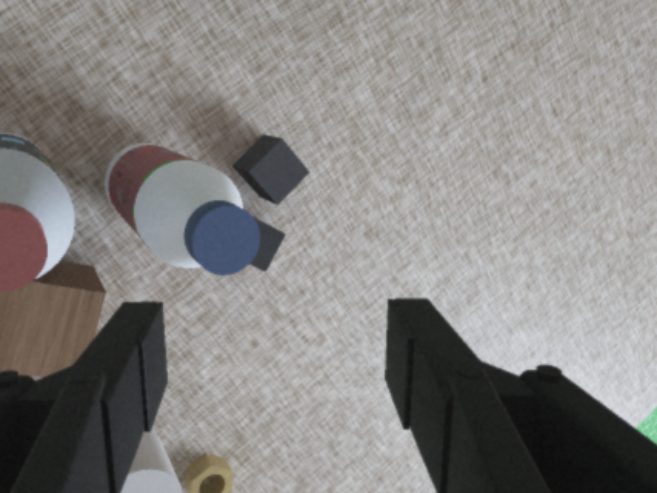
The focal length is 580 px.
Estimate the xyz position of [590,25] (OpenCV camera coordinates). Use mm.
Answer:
(228, -195, 535)

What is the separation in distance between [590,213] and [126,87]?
17.96 inches

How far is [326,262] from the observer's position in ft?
1.512

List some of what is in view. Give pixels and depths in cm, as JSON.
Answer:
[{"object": "nut", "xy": [211, 489], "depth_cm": 45.2}, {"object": "cube", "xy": [43, 322], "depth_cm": 31.2}, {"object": "block", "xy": [271, 168], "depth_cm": 38.2}, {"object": "bottle", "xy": [182, 210], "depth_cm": 25.1}]

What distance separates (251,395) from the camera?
0.457 m

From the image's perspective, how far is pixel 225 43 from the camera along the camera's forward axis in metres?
0.378

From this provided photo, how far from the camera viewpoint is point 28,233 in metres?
0.196

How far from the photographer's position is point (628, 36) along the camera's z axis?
0.562 meters

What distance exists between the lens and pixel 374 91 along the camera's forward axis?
17.46 inches

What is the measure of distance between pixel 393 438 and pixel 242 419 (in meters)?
0.156

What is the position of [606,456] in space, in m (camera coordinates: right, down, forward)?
(0.043, 0.033, 0.097)

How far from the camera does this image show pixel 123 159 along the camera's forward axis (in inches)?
13.33

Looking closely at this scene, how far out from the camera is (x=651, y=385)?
2.379 ft
